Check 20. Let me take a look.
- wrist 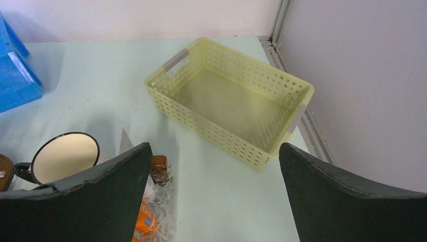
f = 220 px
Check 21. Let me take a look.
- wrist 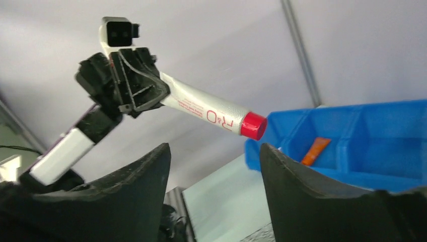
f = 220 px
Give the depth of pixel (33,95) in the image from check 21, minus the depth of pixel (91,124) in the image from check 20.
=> 8.9 inches
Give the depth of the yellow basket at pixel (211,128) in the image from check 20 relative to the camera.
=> 15.4 inches
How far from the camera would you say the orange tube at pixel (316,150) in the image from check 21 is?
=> 26.8 inches
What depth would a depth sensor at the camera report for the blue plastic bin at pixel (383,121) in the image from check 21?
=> 24.1 inches
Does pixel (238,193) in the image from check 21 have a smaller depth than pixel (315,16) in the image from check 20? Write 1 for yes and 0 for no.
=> 0
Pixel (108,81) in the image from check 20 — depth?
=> 21.0 inches
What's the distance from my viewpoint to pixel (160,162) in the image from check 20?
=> 13.1 inches
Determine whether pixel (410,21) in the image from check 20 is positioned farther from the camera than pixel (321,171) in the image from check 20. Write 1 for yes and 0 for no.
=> 1
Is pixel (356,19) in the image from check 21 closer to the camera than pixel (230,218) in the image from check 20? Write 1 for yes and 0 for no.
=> 0
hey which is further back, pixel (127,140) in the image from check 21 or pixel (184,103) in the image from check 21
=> pixel (127,140) in the image from check 21
